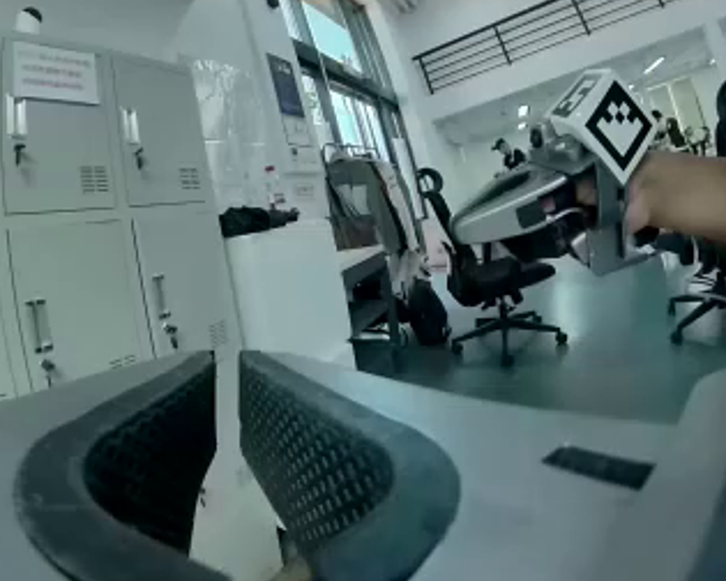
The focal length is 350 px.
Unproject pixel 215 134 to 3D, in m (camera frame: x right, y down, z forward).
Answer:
(-0.480, -0.522, 1.024)

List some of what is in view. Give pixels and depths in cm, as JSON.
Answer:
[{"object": "lockers", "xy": [28, 222], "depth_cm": 47.3}]

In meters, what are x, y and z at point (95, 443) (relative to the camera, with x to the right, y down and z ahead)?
(-0.053, 0.038, 0.062)

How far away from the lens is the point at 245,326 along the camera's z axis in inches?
42.40

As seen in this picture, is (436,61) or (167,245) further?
(436,61)

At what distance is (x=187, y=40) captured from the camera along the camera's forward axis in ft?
4.553

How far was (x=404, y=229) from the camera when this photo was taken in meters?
2.734

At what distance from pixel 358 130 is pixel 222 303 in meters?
3.610

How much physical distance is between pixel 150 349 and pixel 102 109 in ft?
2.061

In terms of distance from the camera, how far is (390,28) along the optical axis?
5.326 m

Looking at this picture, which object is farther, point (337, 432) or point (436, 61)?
point (436, 61)

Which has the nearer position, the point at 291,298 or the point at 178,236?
the point at 178,236

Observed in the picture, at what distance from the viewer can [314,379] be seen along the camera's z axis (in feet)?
0.326

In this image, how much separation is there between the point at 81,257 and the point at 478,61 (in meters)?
6.913

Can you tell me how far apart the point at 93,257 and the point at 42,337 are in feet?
0.691

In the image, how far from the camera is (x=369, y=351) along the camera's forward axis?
245.2 cm

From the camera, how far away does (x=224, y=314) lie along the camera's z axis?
38.44 inches

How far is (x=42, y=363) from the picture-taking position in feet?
1.691
